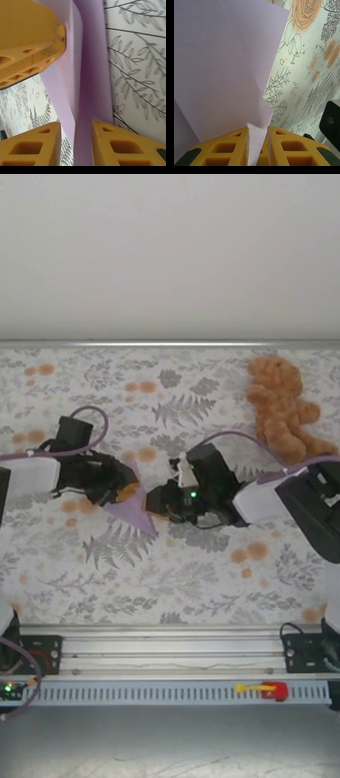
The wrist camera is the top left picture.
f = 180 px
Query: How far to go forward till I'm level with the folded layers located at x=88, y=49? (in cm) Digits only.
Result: 2.7
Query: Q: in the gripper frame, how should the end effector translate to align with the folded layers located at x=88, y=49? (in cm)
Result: 0.7 right / 3.6 up
